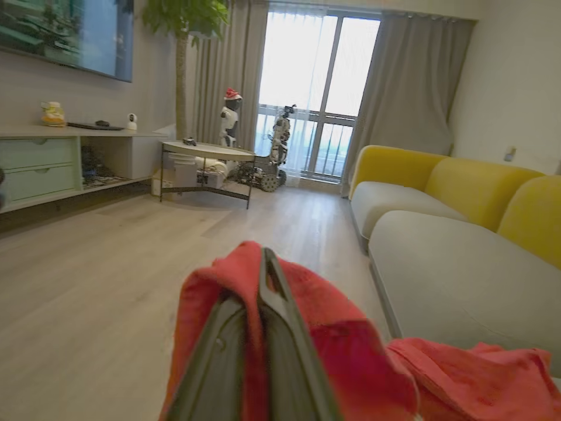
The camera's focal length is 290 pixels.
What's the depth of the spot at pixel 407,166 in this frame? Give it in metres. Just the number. 2.637
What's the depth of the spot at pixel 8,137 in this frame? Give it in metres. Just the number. 1.151
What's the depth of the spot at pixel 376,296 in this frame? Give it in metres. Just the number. 1.380
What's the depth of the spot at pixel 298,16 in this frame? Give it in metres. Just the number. 3.381
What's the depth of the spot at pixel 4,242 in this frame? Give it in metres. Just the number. 1.250
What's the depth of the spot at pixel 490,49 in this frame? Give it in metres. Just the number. 2.686
